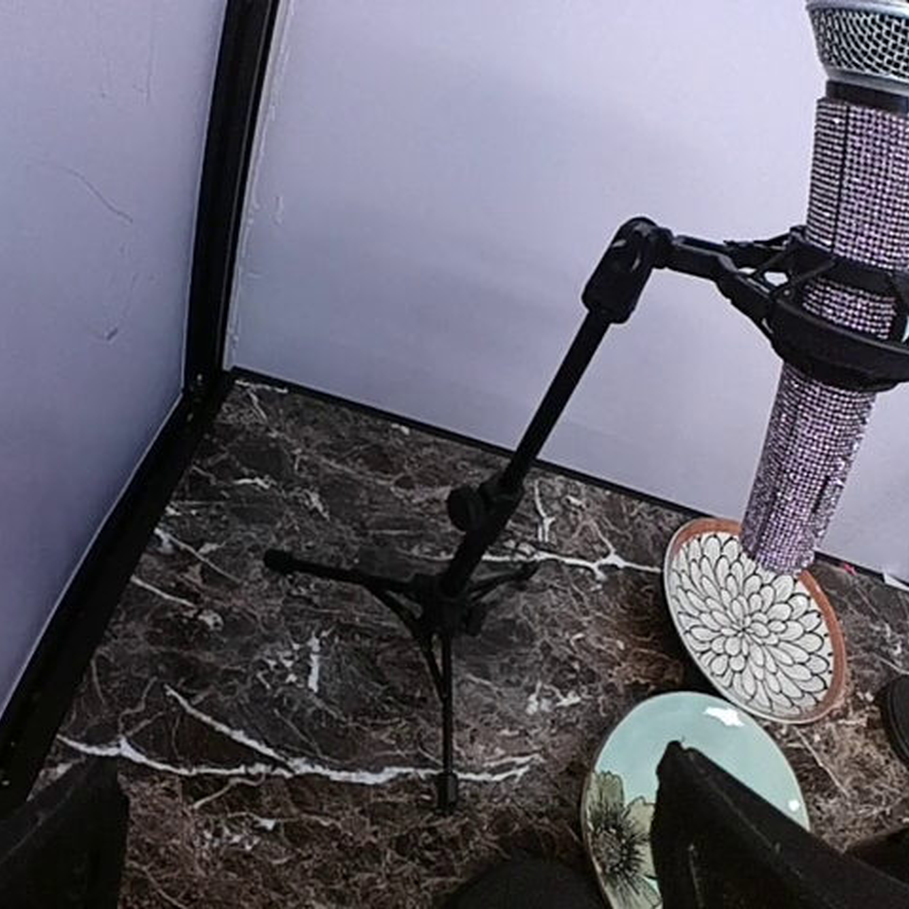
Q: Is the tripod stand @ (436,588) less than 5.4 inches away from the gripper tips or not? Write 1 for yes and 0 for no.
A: 0
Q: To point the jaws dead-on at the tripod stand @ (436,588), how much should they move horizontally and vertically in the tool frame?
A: right 1.3 inches and down 5.3 inches
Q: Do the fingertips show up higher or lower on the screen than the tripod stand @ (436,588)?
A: lower
